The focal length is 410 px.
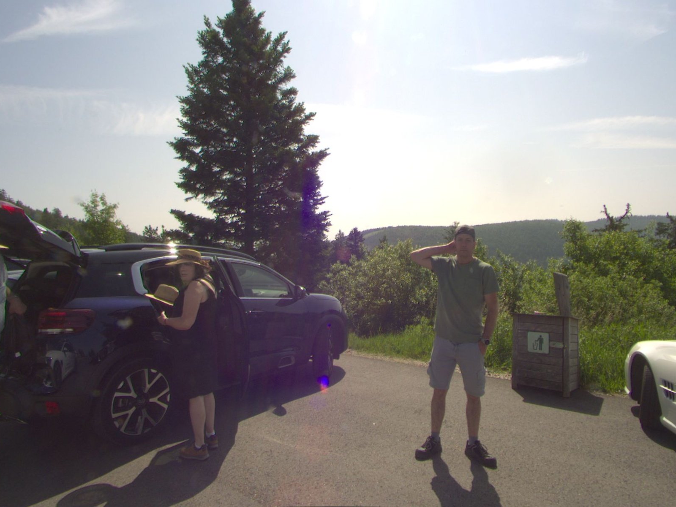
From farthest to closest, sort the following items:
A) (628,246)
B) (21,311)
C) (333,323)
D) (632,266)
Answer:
(628,246) > (632,266) > (333,323) > (21,311)

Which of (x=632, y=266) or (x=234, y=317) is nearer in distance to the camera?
(x=234, y=317)

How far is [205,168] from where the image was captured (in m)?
13.5

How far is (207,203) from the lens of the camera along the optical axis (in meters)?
16.0

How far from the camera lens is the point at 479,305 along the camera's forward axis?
3.13m

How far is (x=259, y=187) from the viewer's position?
13911 millimetres

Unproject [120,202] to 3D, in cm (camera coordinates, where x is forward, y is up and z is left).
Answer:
(1839, 217, 968)

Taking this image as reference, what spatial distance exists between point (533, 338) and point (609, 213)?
57.3m

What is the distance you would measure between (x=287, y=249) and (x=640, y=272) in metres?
12.2

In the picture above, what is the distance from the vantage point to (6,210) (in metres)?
3.01

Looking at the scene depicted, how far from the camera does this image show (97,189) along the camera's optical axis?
1799 cm

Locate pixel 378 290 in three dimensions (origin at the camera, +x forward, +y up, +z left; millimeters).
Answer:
(20641, -1767, -1990)

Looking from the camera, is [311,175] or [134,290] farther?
[311,175]

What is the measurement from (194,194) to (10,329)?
45.6 ft

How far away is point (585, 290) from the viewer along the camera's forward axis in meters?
12.0

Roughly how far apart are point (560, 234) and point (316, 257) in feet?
29.4

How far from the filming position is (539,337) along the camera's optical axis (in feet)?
17.2

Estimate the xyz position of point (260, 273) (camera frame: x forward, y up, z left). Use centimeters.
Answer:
(498, -23, 94)

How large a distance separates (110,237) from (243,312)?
54.4ft

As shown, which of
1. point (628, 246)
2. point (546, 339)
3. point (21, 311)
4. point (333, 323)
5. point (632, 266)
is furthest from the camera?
point (628, 246)

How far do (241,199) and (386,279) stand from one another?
10.0 meters

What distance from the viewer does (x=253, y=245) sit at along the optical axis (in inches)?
623

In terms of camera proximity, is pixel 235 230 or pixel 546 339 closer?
pixel 546 339
